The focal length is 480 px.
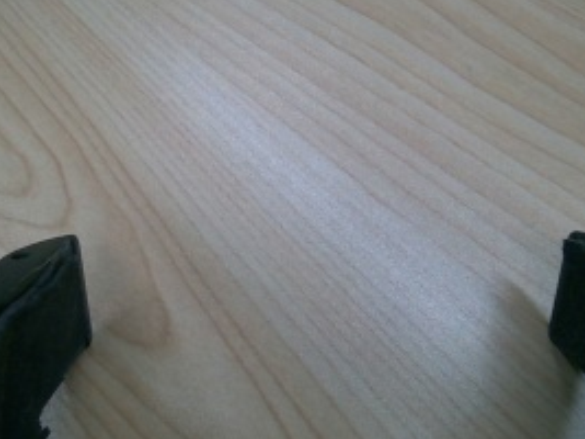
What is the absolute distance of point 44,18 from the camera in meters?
0.133

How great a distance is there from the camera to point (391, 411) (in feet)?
0.295

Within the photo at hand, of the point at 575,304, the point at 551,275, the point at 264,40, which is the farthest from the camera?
the point at 264,40

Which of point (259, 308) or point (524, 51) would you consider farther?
point (524, 51)

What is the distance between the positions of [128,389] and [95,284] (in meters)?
0.023

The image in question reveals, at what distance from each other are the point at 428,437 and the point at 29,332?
70 millimetres

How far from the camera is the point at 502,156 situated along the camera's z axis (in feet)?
0.383

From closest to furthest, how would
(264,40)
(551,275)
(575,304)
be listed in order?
1. (575,304)
2. (551,275)
3. (264,40)

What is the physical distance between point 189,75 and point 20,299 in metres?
0.082

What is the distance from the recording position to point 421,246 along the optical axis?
10.5 centimetres

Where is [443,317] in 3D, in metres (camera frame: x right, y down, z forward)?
(0.031, 0.020, 0.098)

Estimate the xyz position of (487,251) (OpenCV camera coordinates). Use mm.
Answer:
(42, 7, 106)

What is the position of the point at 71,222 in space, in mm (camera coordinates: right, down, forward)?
(-50, 1, 105)

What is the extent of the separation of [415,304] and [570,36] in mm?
95

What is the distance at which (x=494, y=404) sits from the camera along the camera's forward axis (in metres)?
0.091

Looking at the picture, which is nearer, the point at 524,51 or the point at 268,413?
the point at 268,413

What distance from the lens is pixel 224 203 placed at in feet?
0.355

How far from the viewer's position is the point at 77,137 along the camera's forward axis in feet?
0.378

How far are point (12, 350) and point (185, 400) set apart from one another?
0.040 m

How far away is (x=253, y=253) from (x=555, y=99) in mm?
89

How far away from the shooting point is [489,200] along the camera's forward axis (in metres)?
0.111

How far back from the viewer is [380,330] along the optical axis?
0.317 ft

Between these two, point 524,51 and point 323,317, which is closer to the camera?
point 323,317
